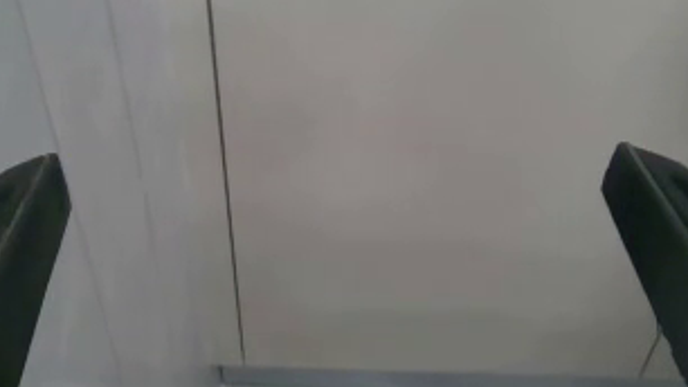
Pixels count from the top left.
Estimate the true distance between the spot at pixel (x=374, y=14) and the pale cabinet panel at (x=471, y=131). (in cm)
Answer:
Straight line: 12 centimetres.
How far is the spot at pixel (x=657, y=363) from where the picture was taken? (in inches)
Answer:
Depth: 30 inches.
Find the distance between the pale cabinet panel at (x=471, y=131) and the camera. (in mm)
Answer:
It's roughly 553 millimetres from the lens.
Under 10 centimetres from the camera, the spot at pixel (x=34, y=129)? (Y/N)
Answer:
N.
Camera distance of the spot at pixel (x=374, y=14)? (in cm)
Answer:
49 centimetres or so.
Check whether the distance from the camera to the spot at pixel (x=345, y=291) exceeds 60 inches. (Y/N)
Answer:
N.
